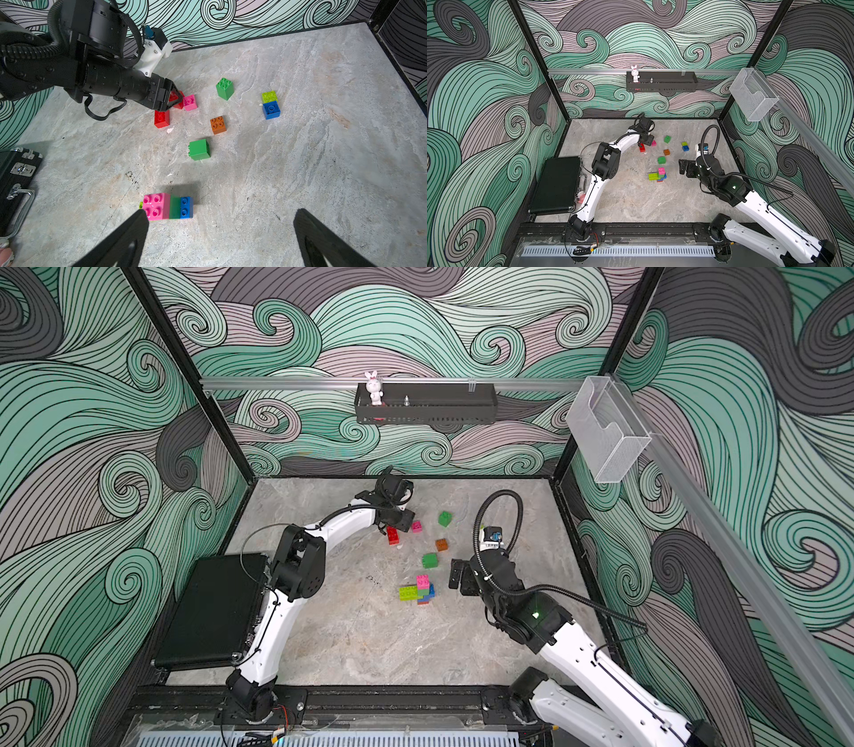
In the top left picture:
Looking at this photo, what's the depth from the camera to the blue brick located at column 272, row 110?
35.7 cm.
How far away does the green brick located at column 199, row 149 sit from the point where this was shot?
33.1 cm.
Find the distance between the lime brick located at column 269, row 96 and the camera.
37.7 cm.
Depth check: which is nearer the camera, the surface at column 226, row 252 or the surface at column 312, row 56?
The surface at column 226, row 252.
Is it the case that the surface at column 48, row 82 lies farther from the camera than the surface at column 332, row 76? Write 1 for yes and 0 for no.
0
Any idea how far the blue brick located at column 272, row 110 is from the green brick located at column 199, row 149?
19.1 cm.
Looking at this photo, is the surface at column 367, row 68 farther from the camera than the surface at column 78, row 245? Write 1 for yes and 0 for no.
1
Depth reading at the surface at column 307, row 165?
30.9 cm.
